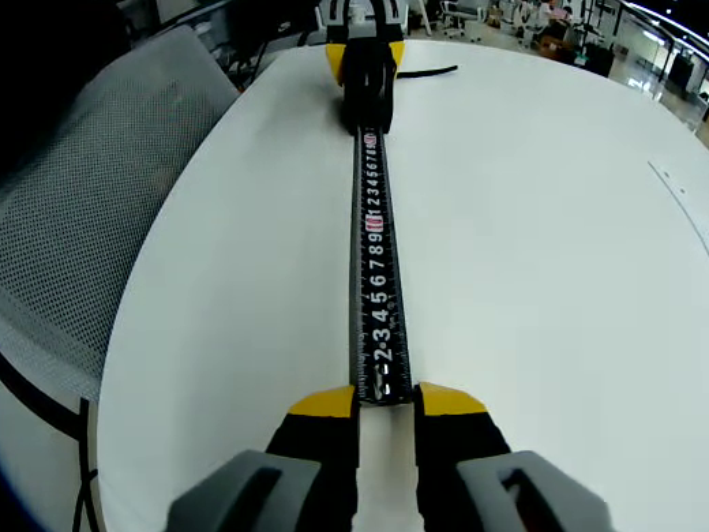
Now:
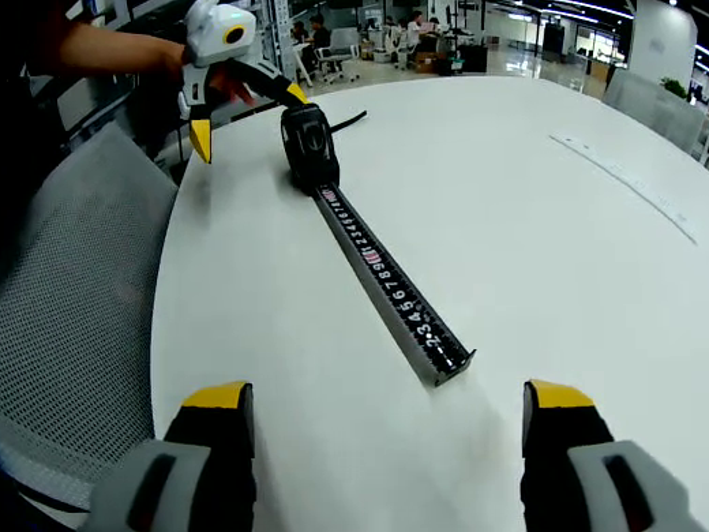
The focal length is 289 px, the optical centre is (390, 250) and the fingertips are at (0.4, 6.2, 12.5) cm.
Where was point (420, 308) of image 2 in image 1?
[391, 308]
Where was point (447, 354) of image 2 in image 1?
[389, 379]
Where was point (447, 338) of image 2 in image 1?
[401, 360]
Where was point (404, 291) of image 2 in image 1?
[386, 278]
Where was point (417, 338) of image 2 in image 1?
[366, 344]
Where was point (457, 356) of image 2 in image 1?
[397, 387]
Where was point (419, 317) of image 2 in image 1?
[385, 317]
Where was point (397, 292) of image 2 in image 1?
[377, 276]
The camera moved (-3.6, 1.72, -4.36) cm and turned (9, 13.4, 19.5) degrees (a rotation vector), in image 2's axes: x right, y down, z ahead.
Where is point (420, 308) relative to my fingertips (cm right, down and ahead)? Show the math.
In image 1: (391, 308)
Lens distortion: small
With the camera's turn undone = (391, 308) rotated by (-9, -13.4, -19.5) degrees = (351, 366)
Disparity in x = 351 − 420 = -69 px
Pixels from centre = 351 − 390 = -39 px
Depth = (focal length × move right − pixels from centre × move ahead) / disparity = (289 × (-3.6) − (-39) × (-4.36)) / (-69) = (-1040.4 − 170.04) / (-69) = -1210.44 / (-69) = 17.5 cm
Right of the camera = (x − centre x) × depth / focal length = (420 − 390) × 17.5 / 289 = 1.8 cm
Down from the camera = (y − centre y) × depth / focal length = (308 − 250) × 17.5 / 289 = 3.5 cm
From the fingertips = (right, down, depth) − fingertips = (1.8, 3.5, 17.5) − (0.4, 6.2, 12.5) = (1.4, -2.7, 5.0) cm
Would closing now pinch that exact spot? no
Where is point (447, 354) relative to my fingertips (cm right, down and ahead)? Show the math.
In image 1: (389, 379)
Lens distortion: small
With the camera's turn undone = (389, 379) rotated by (-9, -13.4, -19.5) degrees = (375, 443)
Disparity in y = 443 − 354 = 89 px
Pixels from centre = 443 − 250 = 193 px
Depth = (focal length × move down − pixels from centre × move ahead) / disparity = (289 × 1.72 − 193 × (-4.36)) / 89 = (497.08 − (-841.48)) / 89 = 1338.56 / 89 = 15.0 cm
Right of the camera ≈ 3.1 cm
Down from the camera ≈ 5.7 cm
From the fingertips = (right, down, depth) − fingertips = (3.1, 5.7, 15.0) − (0.4, 6.2, 12.5) = (2.7, -0.5, 2.5) cm
Would closing now pinch that exact spot? no
